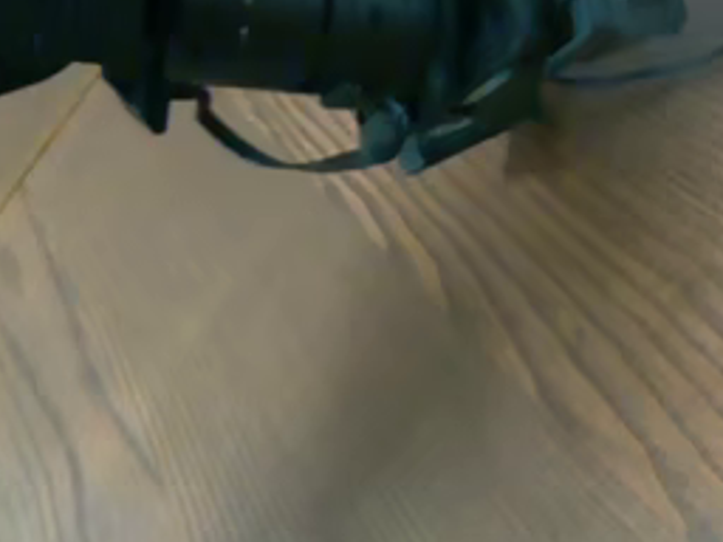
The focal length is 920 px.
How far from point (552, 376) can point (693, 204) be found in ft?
0.292

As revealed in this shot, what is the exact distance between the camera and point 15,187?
2.796ft

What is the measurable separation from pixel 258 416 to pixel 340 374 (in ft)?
0.188

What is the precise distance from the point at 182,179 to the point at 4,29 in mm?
413

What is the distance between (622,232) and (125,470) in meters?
0.326

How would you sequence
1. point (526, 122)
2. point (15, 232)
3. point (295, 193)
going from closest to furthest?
point (526, 122), point (295, 193), point (15, 232)

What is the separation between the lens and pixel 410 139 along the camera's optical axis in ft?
1.250

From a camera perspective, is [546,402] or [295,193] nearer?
[546,402]

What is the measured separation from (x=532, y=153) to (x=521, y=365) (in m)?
0.109

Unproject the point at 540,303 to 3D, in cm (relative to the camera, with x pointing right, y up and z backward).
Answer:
(7.8, -1.4, -39.1)

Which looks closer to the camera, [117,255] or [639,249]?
[639,249]

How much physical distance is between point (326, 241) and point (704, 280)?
0.748ft

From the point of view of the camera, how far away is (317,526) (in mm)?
419

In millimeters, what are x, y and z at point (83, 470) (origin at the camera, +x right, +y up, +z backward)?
(-172, -124, -573)

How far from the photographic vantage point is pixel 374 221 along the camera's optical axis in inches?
19.34

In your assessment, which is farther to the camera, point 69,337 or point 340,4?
point 69,337

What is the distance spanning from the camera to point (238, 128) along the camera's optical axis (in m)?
0.633

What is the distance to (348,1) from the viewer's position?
0.985ft

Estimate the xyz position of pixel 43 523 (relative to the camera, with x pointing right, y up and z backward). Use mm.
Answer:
(-198, -158, -575)

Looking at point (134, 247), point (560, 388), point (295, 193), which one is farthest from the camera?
point (134, 247)

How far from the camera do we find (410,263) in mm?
457

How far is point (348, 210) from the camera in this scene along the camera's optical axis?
1.675ft

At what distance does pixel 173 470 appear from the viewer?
20.12 inches
